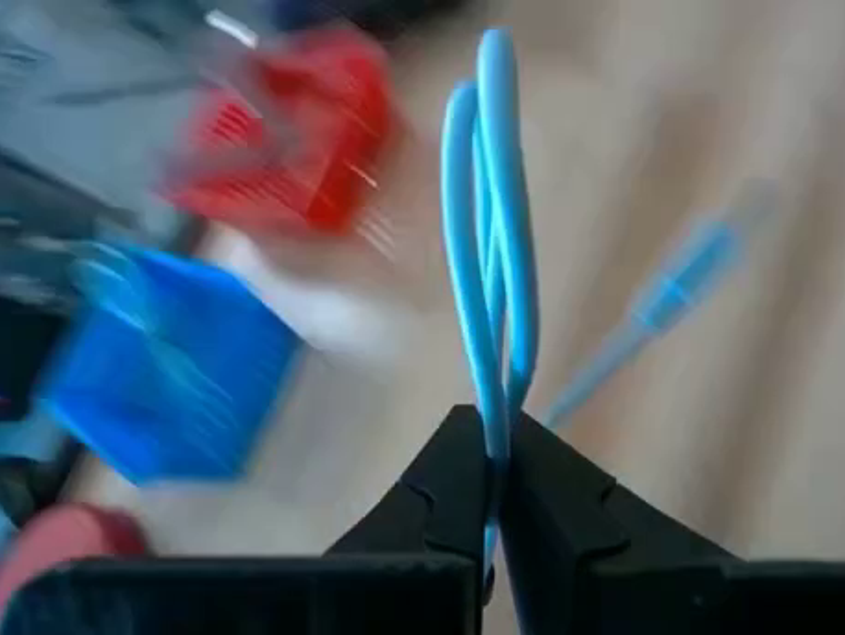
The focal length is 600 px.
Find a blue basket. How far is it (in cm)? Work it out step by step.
Location: (185, 412)
Endpoints: (120, 472), (223, 272)
Apparent size = √((223 − 120)² + (472 − 272)²) = 225 px
True size ≈ 10.9 cm
Depth = focal length × true size ÷ apparent size = 600 × 10.9 ÷ 225 = 29.1 cm
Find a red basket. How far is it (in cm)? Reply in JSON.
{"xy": [296, 192], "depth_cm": 33.9}
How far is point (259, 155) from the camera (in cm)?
37.9
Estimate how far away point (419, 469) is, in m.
0.08
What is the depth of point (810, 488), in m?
0.18
